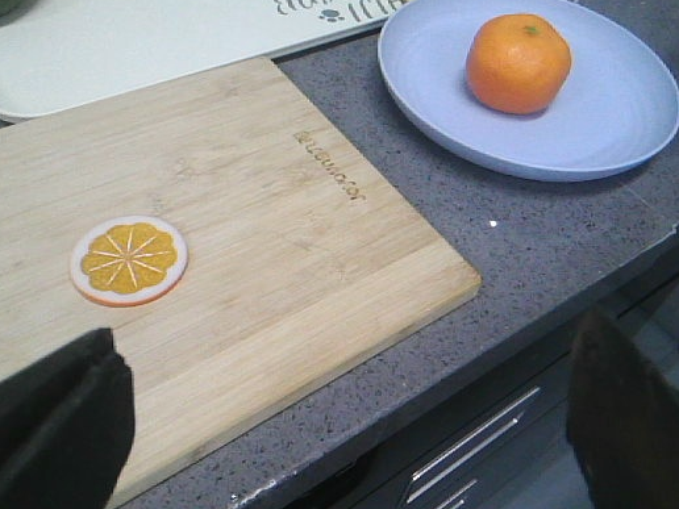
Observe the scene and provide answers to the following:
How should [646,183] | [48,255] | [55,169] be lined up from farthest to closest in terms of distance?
[646,183] > [55,169] > [48,255]

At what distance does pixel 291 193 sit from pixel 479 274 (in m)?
0.122

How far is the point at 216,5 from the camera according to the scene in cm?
53.0

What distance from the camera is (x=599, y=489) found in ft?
0.303

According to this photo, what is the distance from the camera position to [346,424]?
313 millimetres

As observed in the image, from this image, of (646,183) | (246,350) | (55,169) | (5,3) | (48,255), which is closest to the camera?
(246,350)

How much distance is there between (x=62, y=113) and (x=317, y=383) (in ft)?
0.784

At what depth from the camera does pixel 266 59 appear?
46.8cm

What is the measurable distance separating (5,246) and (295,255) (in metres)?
0.147

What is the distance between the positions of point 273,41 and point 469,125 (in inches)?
6.64

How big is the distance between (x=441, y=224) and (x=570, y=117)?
0.509ft

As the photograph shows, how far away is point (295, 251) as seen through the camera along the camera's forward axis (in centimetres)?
35.8

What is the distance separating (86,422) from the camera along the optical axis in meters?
0.087

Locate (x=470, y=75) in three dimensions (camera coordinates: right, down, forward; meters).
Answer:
(0.094, -0.129, 0.459)

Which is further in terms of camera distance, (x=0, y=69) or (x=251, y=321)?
(x=0, y=69)

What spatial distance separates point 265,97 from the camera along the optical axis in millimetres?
441

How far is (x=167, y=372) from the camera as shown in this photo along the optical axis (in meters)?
0.305

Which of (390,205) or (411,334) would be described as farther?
(390,205)

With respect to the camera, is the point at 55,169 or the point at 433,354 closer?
the point at 433,354

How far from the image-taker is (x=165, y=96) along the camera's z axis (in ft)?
1.414

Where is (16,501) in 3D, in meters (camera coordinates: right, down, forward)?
(-0.035, 0.027, 0.073)

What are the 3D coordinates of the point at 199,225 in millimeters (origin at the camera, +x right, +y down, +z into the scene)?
(-78, -16, 363)

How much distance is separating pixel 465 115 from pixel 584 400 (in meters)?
0.391
